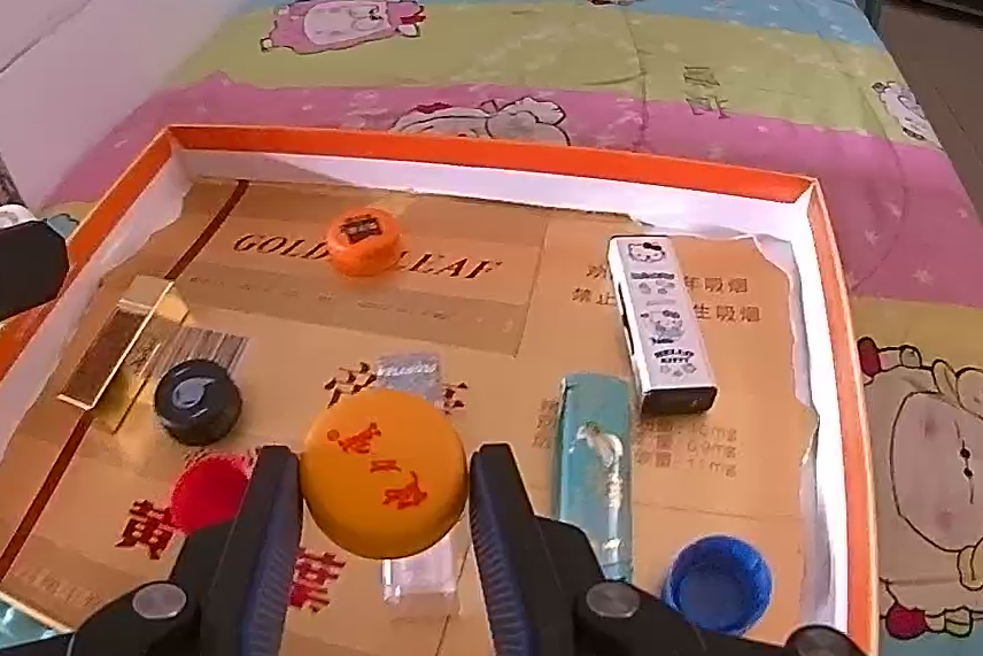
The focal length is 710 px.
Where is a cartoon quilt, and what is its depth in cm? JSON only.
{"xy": [648, 38], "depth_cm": 41.6}
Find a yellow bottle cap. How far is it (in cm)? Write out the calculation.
Position in the image: (380, 463)
Edge pixels: (383, 388), (383, 558)
Apparent size = 558 - 388 = 170 px
Physical size ~ 3.0 cm
Depth = focal length * physical size / apparent size = 710 * 3.0 / 170 = 12.5 cm
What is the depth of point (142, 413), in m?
0.25
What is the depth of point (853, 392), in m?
0.18
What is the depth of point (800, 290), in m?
0.24
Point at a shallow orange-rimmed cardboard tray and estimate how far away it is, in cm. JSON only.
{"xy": [41, 504], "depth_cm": 22.4}
